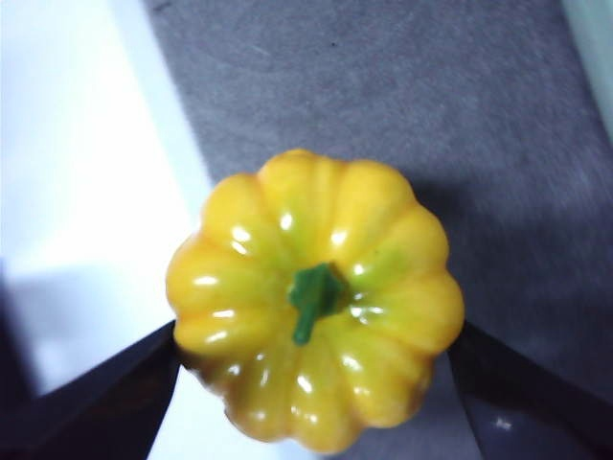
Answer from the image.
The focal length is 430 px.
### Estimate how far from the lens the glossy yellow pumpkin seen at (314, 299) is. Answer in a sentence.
The glossy yellow pumpkin seen at (314, 299) has a depth from the camera of 89 mm.

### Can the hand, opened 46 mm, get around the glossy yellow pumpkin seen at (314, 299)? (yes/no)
No

